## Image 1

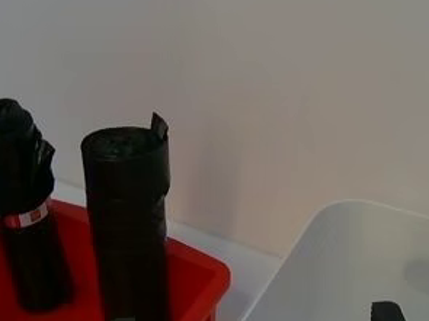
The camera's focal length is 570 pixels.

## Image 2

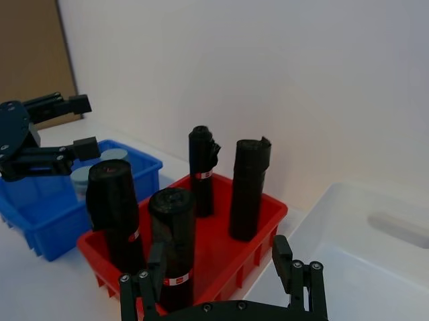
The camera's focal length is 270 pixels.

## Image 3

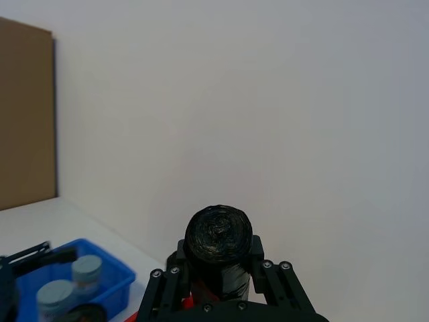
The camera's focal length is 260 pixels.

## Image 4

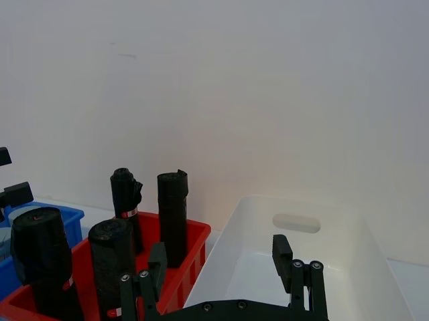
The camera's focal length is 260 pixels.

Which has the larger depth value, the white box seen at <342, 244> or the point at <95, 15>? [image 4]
point at <95, 15>
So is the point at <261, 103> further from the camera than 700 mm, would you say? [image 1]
Nope.
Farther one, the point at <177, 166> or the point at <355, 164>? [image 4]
point at <177, 166>
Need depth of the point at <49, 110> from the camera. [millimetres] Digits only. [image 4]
611
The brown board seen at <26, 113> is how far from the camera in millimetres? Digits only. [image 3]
751
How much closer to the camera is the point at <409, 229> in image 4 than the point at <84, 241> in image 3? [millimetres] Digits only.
105
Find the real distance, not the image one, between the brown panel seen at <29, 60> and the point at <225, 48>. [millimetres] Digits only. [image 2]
599
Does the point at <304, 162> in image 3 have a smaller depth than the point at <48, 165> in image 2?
Nope.
